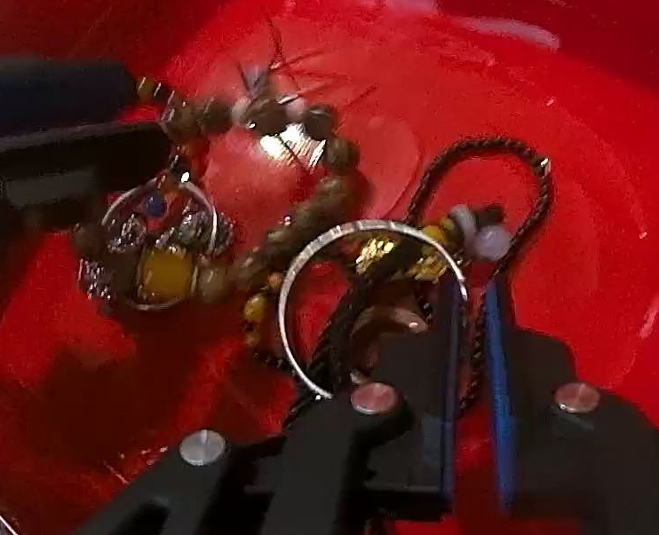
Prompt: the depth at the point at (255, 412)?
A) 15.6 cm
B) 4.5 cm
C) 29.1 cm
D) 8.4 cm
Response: A

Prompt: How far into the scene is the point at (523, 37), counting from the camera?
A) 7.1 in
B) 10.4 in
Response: A

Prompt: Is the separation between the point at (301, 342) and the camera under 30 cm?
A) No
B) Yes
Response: B

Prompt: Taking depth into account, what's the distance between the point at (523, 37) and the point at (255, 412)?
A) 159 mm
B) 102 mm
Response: A

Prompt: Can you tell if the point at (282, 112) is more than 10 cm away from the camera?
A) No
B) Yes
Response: B

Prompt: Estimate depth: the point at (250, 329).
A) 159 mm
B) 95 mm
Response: A

